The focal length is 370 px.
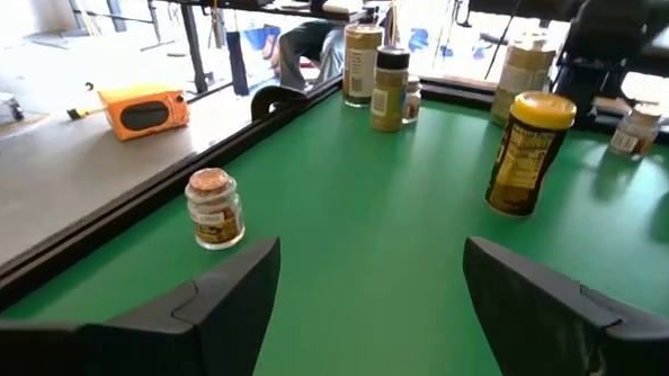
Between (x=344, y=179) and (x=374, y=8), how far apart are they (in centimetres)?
184.9

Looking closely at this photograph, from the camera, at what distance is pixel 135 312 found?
0.062 meters

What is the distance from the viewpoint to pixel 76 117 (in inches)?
95.27

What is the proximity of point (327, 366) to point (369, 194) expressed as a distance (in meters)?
0.189

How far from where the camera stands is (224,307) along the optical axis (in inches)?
2.66

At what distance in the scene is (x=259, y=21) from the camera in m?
2.901

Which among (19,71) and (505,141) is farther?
(19,71)

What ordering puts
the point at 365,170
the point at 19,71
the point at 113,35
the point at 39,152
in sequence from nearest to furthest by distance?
the point at 365,170 < the point at 39,152 < the point at 19,71 < the point at 113,35

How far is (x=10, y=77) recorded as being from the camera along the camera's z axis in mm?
2913

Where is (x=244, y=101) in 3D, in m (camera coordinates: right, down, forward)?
(-0.666, -0.643, 2.733)

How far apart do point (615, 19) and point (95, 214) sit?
61.1 cm

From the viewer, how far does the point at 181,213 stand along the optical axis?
0.343 metres

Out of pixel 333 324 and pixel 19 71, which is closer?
pixel 333 324

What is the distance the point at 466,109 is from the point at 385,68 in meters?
0.184

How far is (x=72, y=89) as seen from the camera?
274.7cm

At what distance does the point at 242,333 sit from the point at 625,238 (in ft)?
1.235

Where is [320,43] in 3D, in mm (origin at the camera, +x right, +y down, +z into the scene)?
(-92, -962, 2425)

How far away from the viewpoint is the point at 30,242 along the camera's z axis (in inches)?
57.19

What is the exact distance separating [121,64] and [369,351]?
3722mm

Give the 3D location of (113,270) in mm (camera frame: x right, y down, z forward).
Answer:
(-172, 64, 284)

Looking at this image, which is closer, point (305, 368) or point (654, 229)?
point (305, 368)

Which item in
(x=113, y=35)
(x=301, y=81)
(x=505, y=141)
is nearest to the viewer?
(x=505, y=141)

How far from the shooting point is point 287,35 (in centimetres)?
254.1
